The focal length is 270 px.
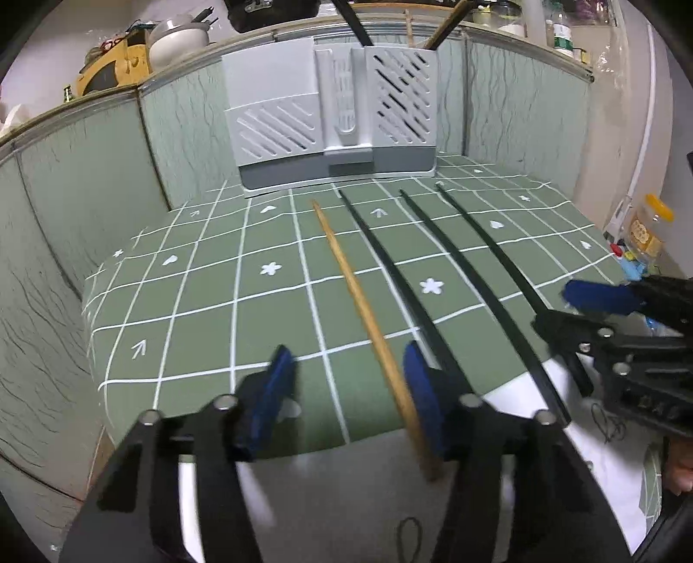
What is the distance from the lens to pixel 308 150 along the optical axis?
0.868ft

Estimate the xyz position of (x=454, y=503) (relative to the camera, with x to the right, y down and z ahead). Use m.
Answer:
(0.024, 0.048, 0.041)

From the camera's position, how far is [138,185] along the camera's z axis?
0.56 meters

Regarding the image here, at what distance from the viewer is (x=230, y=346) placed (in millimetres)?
134

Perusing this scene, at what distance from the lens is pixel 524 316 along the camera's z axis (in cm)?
13.3

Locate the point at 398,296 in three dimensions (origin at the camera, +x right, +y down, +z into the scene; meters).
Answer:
(0.030, 0.006, 0.152)

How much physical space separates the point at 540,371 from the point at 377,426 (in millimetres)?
88

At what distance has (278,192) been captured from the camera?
284 millimetres

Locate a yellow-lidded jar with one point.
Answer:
[650,230]

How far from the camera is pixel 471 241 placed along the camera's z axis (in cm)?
18.9

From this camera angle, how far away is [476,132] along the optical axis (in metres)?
0.53

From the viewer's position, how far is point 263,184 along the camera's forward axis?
0.28 meters

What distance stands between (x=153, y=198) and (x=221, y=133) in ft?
1.02

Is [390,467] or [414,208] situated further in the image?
[414,208]

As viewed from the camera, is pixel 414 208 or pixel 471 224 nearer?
pixel 471 224

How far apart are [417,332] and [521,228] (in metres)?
0.16

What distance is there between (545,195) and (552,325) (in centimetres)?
25.3

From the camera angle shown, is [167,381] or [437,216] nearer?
[167,381]
